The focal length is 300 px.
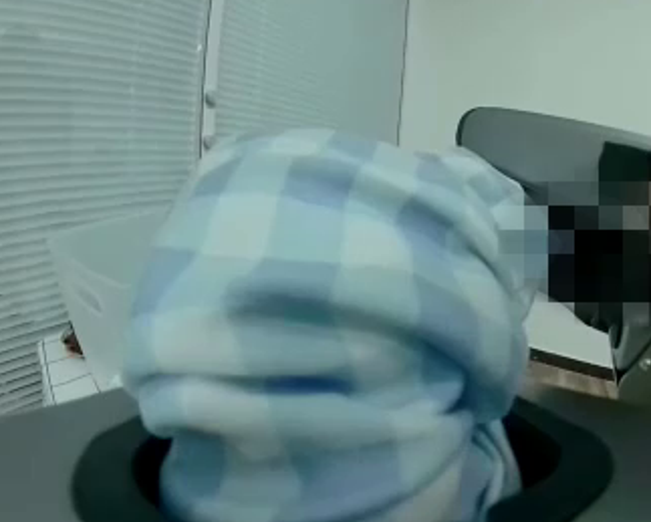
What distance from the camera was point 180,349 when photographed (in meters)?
0.07

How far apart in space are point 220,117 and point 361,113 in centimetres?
65.2

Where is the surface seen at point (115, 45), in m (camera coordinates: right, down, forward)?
(-0.408, -0.394, 0.430)

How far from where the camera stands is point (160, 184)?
605mm

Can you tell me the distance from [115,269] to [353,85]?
1.01m

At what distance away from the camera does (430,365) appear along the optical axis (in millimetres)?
73

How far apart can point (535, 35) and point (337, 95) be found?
3.308 feet

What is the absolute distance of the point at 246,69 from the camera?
2.217 ft

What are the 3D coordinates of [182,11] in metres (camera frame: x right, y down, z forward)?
(-0.322, -0.528, 0.498)

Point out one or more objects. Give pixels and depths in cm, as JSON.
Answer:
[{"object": "checked cloth", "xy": [321, 361], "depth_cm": 7.1}]

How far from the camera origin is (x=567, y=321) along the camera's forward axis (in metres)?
1.30

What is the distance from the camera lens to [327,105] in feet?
3.12

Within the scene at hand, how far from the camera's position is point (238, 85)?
0.68 m

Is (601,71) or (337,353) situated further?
(601,71)

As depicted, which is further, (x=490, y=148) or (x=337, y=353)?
(x=490, y=148)

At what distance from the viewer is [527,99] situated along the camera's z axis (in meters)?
1.08

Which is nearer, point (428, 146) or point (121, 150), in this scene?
point (121, 150)

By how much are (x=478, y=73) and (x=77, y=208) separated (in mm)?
1567
